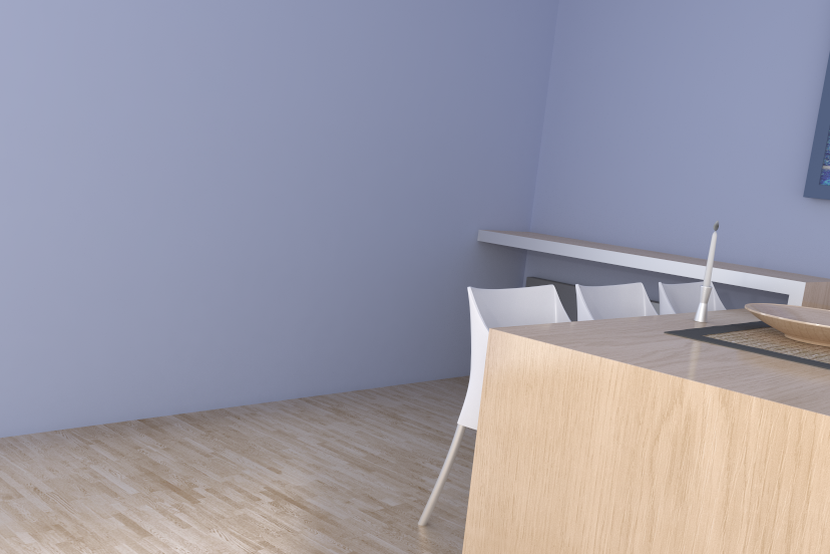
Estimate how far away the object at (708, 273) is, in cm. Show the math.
Opposite edges: (718, 222), (697, 322)
Real size: about 34.6 cm
Size in pixels = sqrt((718 - 697)^2 + (322 - 222)^2) = 102 px
Focal length: about 890 px
Distance = focal length * real size / size in pixels = 890 * 34.6 / 102 = 301.9 cm
